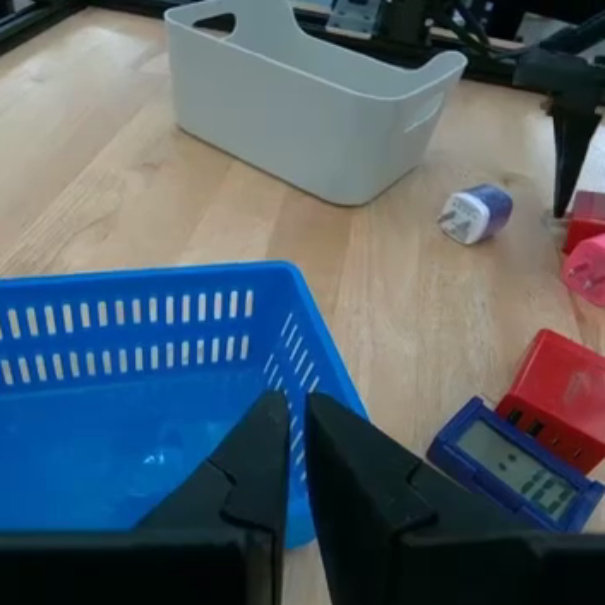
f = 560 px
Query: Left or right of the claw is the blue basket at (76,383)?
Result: Left
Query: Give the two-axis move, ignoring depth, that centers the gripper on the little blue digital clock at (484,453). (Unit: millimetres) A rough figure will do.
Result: 94 mm right; 83 mm down
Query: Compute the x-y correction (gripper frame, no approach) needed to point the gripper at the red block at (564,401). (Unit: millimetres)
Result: 132 mm right; 65 mm down
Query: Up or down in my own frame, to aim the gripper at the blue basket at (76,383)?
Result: Down
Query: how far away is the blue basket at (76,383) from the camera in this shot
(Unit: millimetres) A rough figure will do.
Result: Approximately 251 mm
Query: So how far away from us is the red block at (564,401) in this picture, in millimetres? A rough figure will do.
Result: Approximately 245 mm
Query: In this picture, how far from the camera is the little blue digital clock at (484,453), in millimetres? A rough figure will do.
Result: Approximately 239 mm
